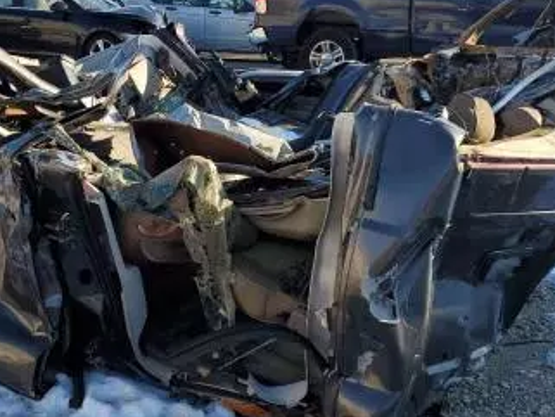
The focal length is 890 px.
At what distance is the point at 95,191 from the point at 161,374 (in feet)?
2.33

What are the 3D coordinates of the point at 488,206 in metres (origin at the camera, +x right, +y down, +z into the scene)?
(0.62, 0.00, 2.71)

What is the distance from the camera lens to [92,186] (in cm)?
309

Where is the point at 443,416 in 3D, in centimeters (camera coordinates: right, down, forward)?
(63, 79, 342)

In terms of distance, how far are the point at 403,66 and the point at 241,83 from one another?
0.96 meters

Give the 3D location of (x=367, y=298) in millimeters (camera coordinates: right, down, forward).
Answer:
(263, 266, 2654)

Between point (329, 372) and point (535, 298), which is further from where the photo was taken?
point (535, 298)

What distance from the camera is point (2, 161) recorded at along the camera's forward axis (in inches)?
124

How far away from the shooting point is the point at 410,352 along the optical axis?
2729 millimetres

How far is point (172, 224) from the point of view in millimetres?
3074

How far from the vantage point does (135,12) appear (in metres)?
13.7

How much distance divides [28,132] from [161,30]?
6.16 feet

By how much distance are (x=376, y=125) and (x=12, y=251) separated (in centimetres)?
144

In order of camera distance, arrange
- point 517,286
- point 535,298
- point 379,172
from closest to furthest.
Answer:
point 379,172, point 517,286, point 535,298

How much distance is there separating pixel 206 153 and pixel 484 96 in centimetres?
126

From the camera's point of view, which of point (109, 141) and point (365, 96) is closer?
point (109, 141)

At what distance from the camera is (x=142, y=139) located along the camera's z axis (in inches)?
147

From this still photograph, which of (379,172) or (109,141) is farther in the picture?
(109,141)

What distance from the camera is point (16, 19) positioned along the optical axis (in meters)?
13.6

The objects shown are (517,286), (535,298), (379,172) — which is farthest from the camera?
(535,298)

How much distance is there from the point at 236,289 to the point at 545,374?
4.97 feet

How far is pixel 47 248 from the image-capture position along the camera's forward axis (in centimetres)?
321

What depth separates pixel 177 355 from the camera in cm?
320
